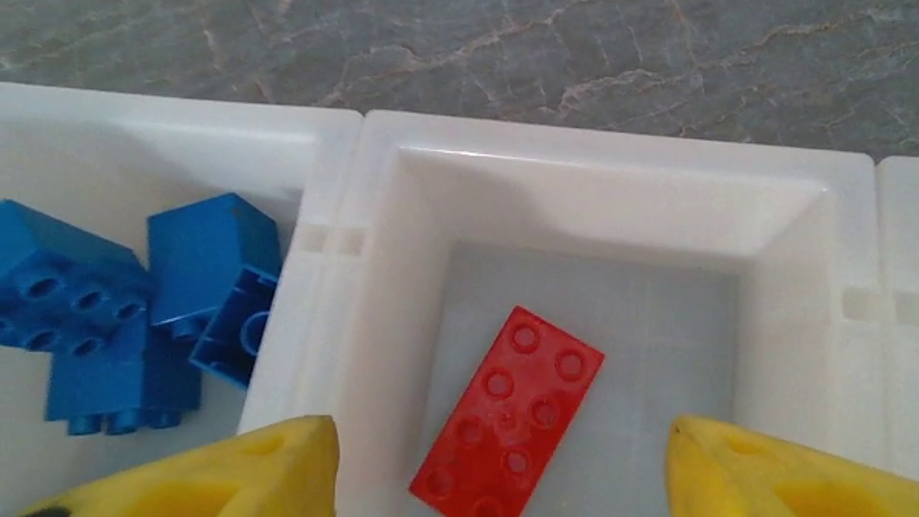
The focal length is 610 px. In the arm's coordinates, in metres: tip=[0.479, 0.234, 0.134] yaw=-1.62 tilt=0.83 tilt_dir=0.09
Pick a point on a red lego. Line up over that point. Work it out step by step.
Red lego: pixel (491, 451)
Where the gripper would land: (545, 447)
Gap right in the image ≈ -0.015 m
Gap up in the image ≈ -0.001 m
Image right, in the arm's axes = (cos(yaw), sin(yaw)) = (cos(-1.62), sin(-1.62)) = (-0.049, -0.999)
Image up, in the arm's axes = (-sin(yaw), cos(yaw)) = (0.999, -0.049)
Move = gap right × image right + gap up × image up = -0.015 × (-0.049, -0.999) + (-0.001) × (0.999, -0.049) = (0.000, 0.015) m
Target = tip + move = (0.479, 0.234) + (0.000, 0.015) = (0.479, 0.249) m
Distance to move = √(0.000² + 0.015²) = 0.015 m
Lined up before moving (within 0.02 m)? 0.015 < 0.02, so yes
